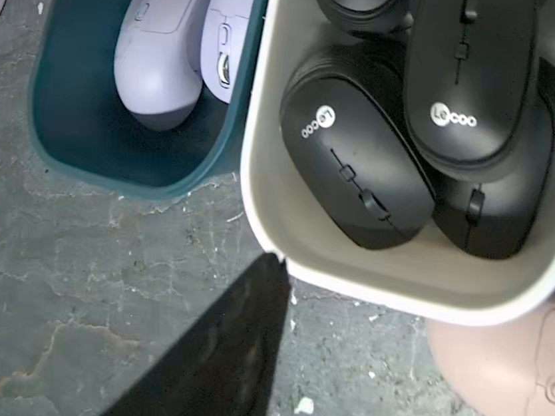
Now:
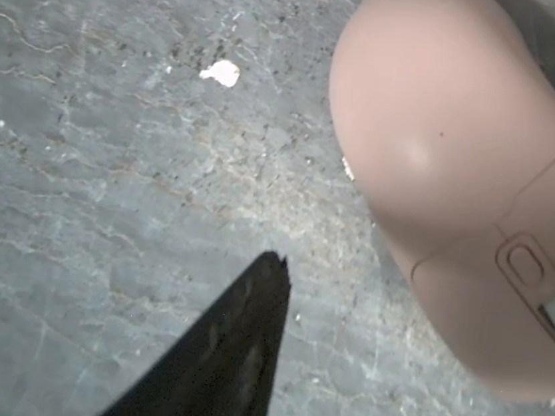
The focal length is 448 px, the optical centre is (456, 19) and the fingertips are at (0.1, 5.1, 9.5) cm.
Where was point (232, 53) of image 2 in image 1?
[306, 392]
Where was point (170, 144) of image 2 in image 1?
out of view
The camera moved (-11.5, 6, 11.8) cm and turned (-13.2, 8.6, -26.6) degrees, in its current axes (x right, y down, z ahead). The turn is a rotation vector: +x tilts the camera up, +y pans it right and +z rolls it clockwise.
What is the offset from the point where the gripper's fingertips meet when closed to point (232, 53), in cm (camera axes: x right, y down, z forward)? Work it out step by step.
In image 1: (306, 392)
Lens distortion: small, but non-square pixels can throw off triangulation
Depth by eye: about 14.5 cm
Right of the camera = (x - centre x) * depth / focal length = (232 - 456) * 14.5 / 448 = -7.2 cm
Down from the camera = (y - centre y) * depth / focal length = (53 - 19) * 14.5 / 448 = 1.1 cm
Offset = (right, down, depth) - fingertips = (-7.2, 1.1, 14.5) - (0.1, 5.1, 9.5) = (-7.3, -4.0, 5.0) cm
Between the fingers? no
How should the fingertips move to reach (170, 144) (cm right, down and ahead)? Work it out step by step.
In image 1: out of view, so can't triangulate
Depth by eye: about 14.4 cm
Right of the camera: about -9.2 cm
Down from the camera: about 3.7 cm
Offset = (right, down, depth) - fingertips = (-9.2, 3.7, 14.4) - (0.1, 5.1, 9.5) = (-9.3, -1.4, 4.9) cm
Between the fingers? no
